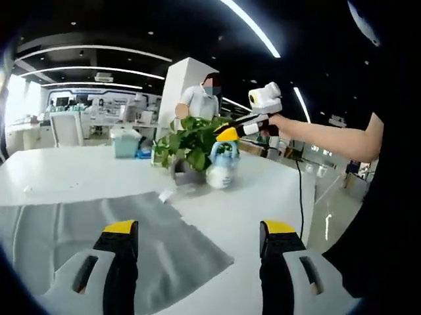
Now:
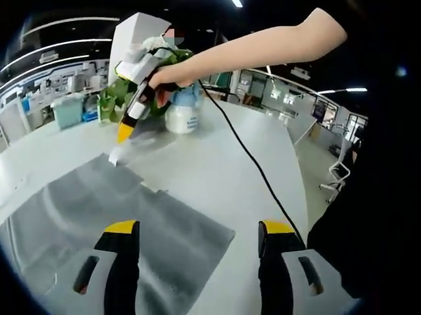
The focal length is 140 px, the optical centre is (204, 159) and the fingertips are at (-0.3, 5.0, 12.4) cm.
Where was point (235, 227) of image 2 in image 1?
[234, 257]
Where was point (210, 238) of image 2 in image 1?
[214, 260]
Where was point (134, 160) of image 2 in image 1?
[179, 202]
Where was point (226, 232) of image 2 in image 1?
[227, 259]
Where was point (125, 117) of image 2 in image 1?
[175, 166]
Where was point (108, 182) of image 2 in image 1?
[157, 211]
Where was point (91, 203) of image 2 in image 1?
[142, 221]
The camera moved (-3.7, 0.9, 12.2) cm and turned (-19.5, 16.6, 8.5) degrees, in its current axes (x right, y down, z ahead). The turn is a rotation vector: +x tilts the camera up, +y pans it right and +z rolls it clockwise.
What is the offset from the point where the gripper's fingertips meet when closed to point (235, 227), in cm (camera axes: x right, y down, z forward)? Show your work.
Same point in image 1: (234, 257)
Lens distortion: too large to triangulate
Estimated depth ≈ 19.3 cm
Right of the camera ≈ 4.8 cm
Down from the camera ≈ 10.4 cm
Offset = (right, down, depth) - fingertips = (4.8, 10.4, 19.3) - (-0.3, 5.0, 12.4) = (5.1, 5.4, 6.9) cm
If I closed now, would that point be between the fingertips? no
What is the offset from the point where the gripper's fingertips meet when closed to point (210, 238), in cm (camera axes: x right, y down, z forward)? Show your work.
Same point in image 1: (214, 260)
Lens distortion: too large to triangulate
Estimated depth ≈ 17.1 cm
Right of the camera ≈ 0.9 cm
Down from the camera ≈ 10.9 cm
Offset = (right, down, depth) - fingertips = (0.9, 10.9, 17.1) - (-0.3, 5.0, 12.4) = (1.2, 5.9, 4.7) cm
If I closed now, would that point be between the fingertips? no
